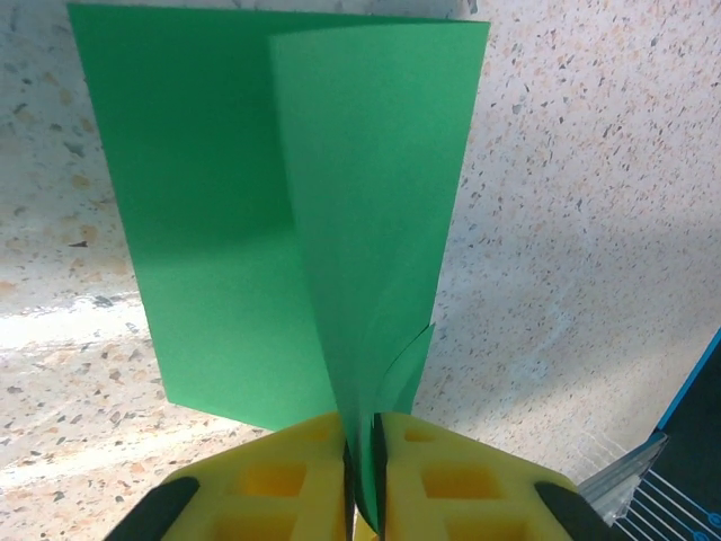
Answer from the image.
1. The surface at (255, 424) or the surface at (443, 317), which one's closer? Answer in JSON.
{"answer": "surface at (255, 424)"}
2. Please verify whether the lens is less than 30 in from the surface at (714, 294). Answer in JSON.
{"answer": true}
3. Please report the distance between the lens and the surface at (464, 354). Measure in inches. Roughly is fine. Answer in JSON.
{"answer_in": 8}
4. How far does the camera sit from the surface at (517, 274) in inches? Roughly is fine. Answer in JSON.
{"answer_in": 8}
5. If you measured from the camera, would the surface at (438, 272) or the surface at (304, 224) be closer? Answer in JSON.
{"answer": "surface at (304, 224)"}
